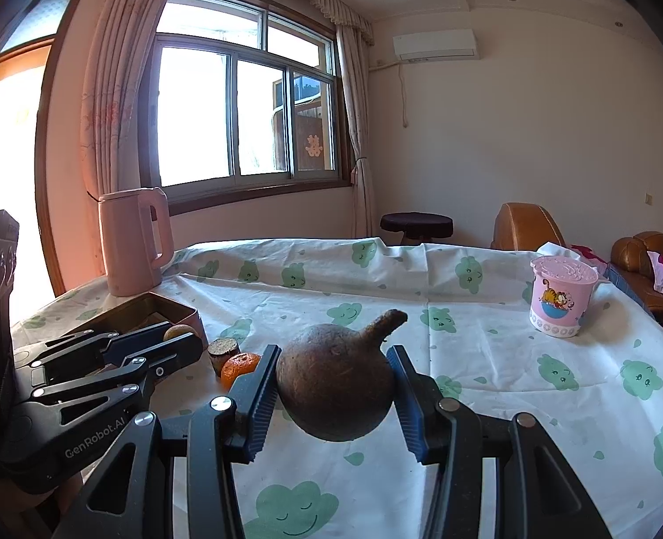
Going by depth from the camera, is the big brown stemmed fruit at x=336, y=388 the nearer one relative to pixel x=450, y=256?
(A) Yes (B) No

A

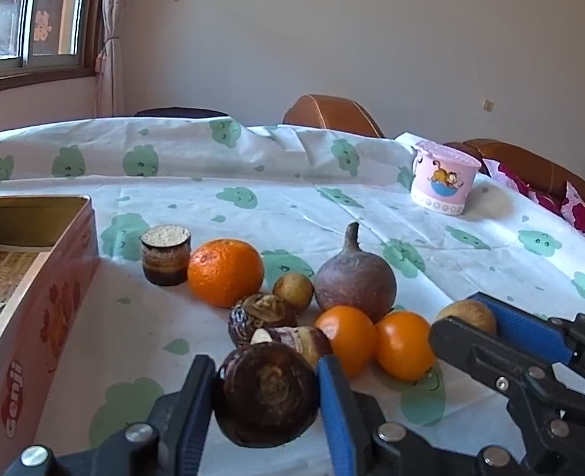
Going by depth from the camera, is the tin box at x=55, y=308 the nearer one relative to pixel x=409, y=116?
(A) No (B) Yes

B

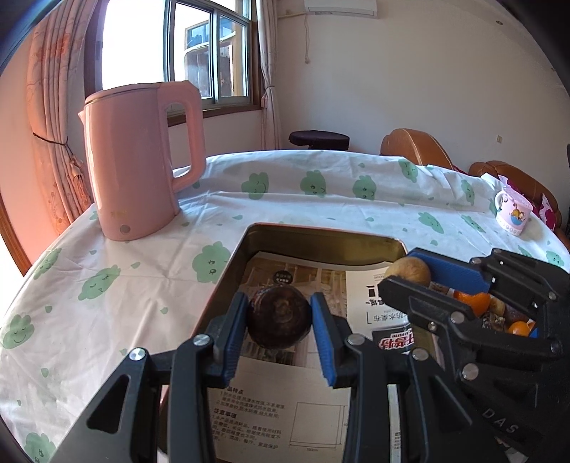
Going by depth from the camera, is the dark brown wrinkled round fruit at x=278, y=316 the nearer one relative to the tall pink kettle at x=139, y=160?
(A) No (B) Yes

B

